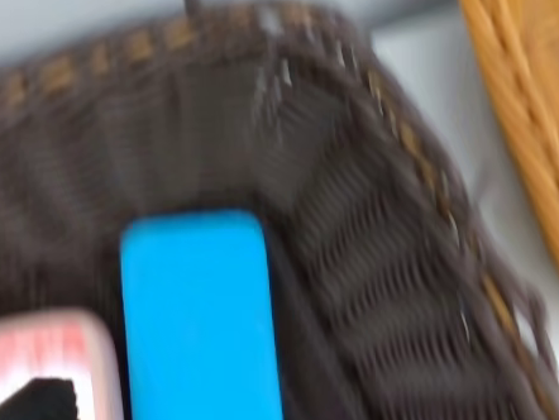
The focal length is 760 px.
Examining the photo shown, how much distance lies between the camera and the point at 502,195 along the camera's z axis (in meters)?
0.294

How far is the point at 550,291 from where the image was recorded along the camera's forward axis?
279 mm

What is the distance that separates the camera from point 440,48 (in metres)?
0.310

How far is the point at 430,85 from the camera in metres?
0.306
